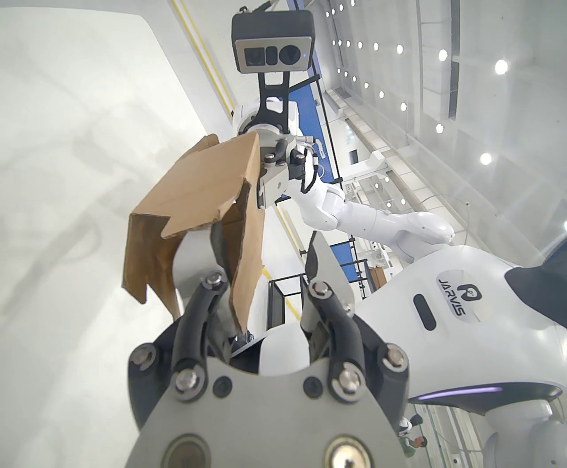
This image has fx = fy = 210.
Less than 30 inches between the lens and the spot at pixel (78, 39)? Return a boolean. Answer: True
the depth at the spot at pixel (208, 32)? Answer: Somewhere near 86.6 inches.
Tell me the distance from the viewpoint to the spot at pixel (93, 352). Answer: That's 8.5 inches.
